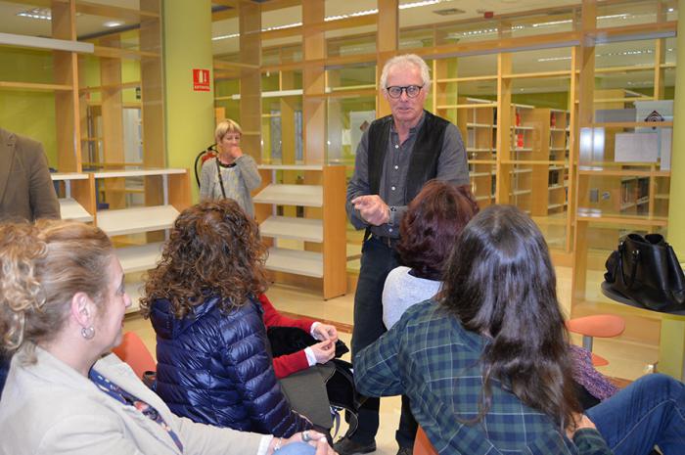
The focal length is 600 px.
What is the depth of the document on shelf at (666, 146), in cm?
421.9
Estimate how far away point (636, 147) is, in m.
4.391
